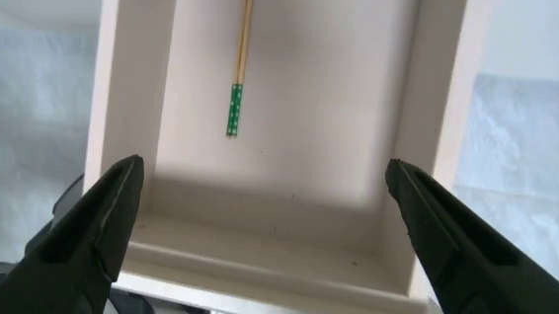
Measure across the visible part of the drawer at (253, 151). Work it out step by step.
Physical size ≈ 35.7 cm
Edges: (89, 134), (454, 172)
Size in the image = √((454 − 89)² + (172 − 134)²) = 367 px
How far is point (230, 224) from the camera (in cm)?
46.2
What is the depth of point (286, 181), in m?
0.45
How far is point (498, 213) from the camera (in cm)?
71.5
